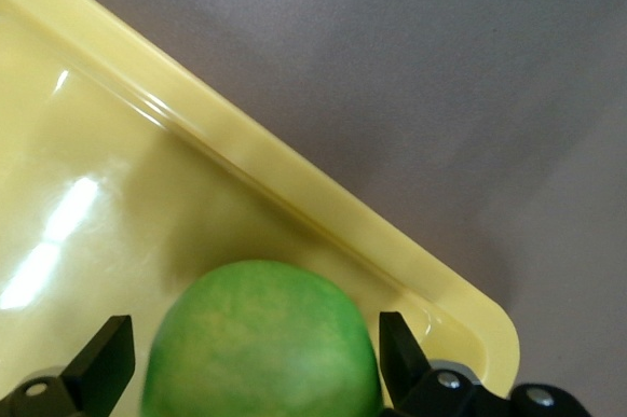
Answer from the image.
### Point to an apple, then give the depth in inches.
(260,347), 5 inches

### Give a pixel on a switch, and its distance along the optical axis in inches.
Not in frame.

